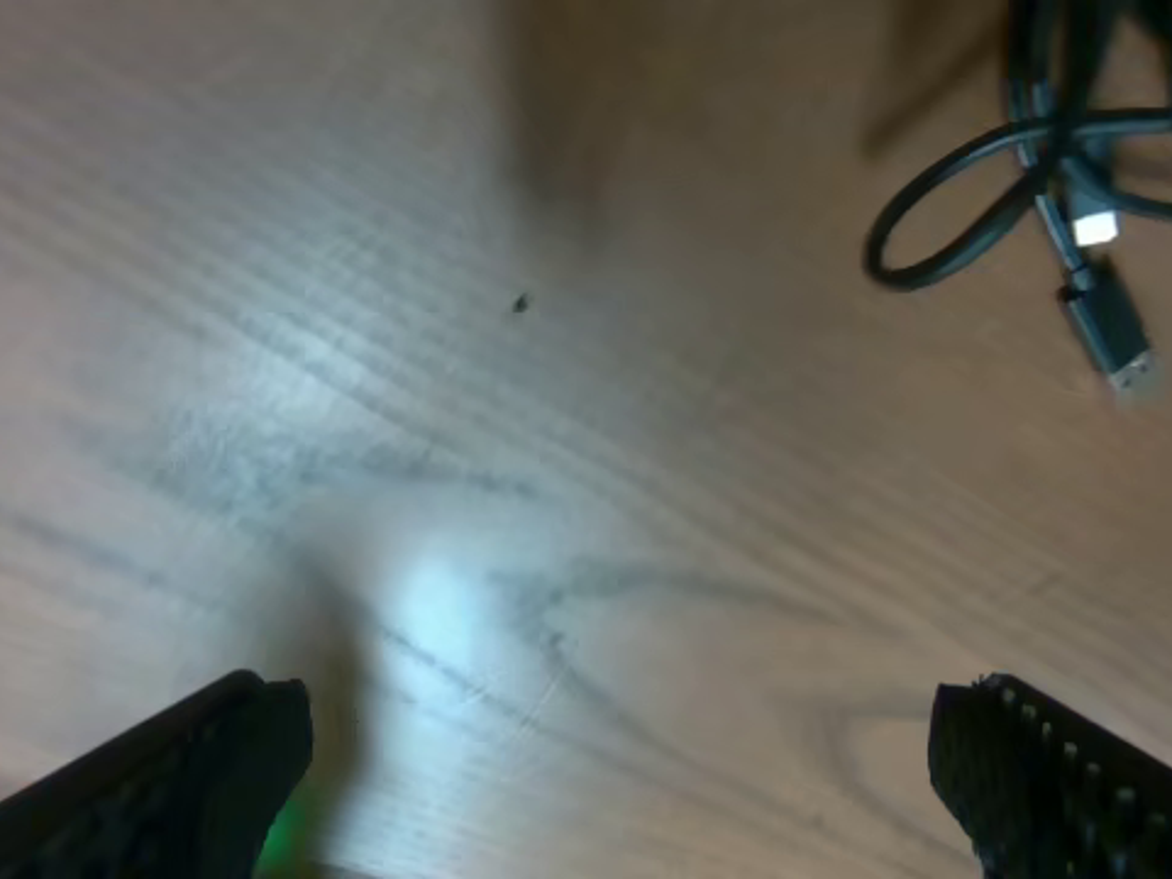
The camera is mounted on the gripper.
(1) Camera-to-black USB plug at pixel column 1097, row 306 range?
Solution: 20.8 cm
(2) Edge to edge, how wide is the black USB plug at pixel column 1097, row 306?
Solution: 1.6 cm
